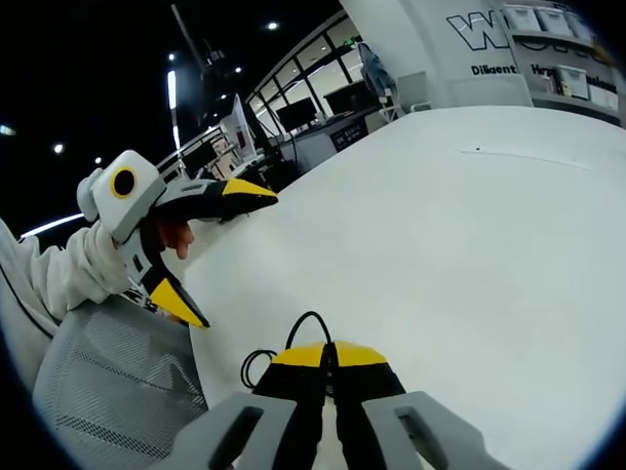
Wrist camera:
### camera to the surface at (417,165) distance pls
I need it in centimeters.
Roughly 37.2 cm

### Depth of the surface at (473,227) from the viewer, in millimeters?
Roughly 191 mm

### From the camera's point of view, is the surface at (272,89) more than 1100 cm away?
No

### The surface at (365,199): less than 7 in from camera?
No

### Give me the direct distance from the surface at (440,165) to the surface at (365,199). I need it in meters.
Roughly 0.160 m

